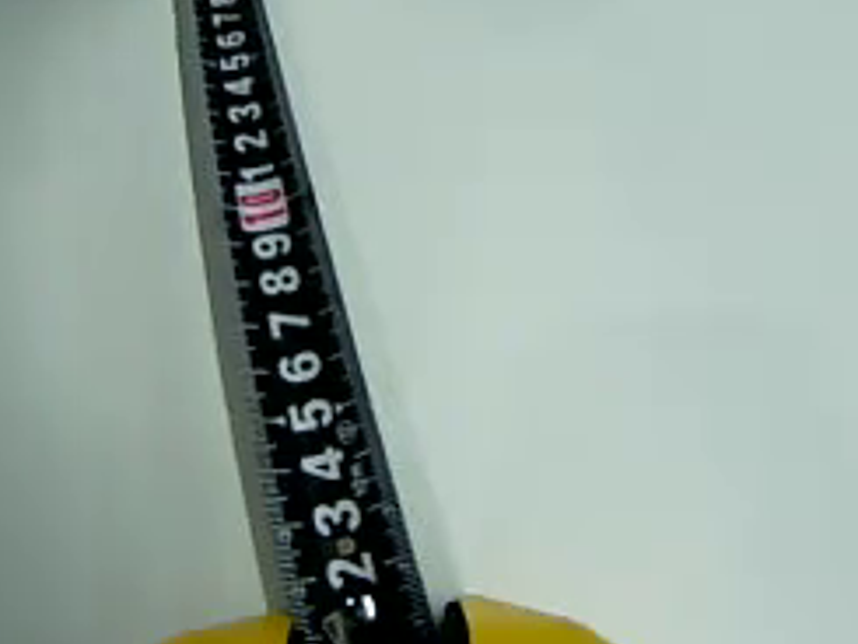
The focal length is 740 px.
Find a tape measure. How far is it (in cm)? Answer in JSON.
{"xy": [313, 463], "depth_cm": 13.2}
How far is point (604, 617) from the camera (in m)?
0.13
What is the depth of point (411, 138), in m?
0.19
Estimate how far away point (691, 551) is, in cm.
13.3
